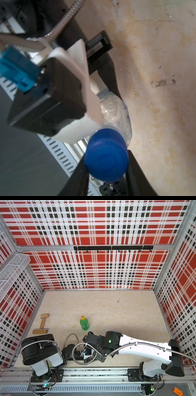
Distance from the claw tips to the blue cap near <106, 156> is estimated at 1.1 inches.
